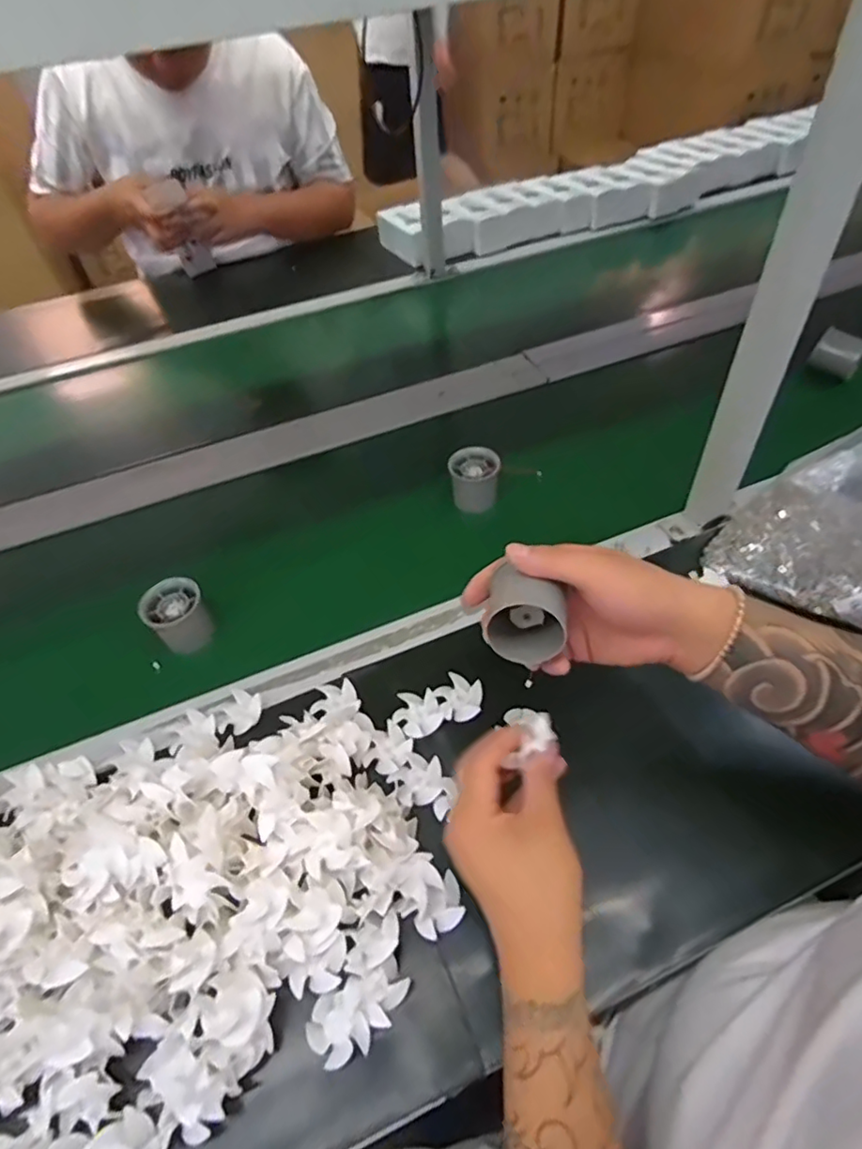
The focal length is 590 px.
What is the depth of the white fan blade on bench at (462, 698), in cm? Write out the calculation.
Edge pixels: (458, 674), (458, 723)
Physical size: about 4.3 cm
Size in pixels = 723 - 674 = 49 px
Depth = focal length * physical size / size in pixels = 590 * 4.3 / 49 = 51.8 cm
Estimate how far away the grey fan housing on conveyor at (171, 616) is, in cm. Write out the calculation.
Edge pixels: (161, 581), (190, 655)
Physical size: about 7.9 cm
Size in pixels = sqrt((190 - 161)^2 + (655 - 581)^2) = 79 px
Depth = focal length * physical size / size in pixels = 590 * 7.9 / 79 = 59.0 cm
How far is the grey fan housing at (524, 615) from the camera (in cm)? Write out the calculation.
Edge pixels: (512, 565), (512, 663)
Physical size: about 6.4 cm
Size in pixels = 663 - 565 = 98 px
Depth = focal length * physical size / size in pixels = 590 * 6.4 / 98 = 38.5 cm
